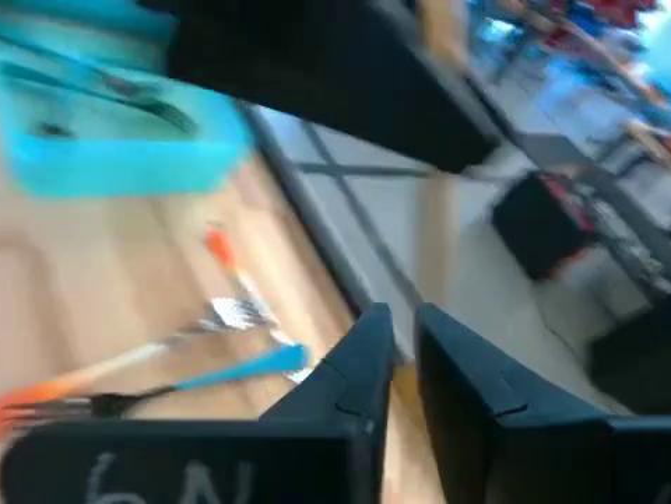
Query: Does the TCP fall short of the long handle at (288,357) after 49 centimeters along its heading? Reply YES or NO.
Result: NO
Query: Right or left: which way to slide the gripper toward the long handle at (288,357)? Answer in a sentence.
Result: Relative to the gripper, the long handle at (288,357) is on the left.
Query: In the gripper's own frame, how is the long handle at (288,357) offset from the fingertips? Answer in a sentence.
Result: The gripper should go 7.5 centimeters left, 15.9 centimeters down and 22.1 centimeters forward.
